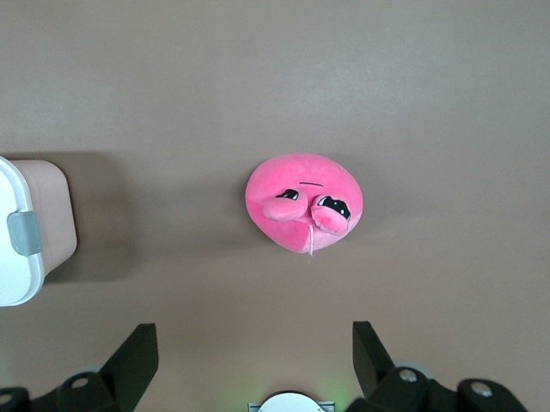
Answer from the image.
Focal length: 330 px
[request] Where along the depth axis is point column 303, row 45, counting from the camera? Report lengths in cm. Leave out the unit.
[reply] 54.7
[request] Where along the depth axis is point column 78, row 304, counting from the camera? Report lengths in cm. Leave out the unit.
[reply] 67.3
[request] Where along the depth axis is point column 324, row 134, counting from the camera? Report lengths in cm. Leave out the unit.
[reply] 57.9
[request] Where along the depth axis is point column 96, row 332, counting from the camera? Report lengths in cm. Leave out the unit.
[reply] 68.6
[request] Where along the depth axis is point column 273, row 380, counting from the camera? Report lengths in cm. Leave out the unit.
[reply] 69.7
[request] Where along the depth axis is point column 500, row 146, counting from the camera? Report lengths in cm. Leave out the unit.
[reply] 57.2
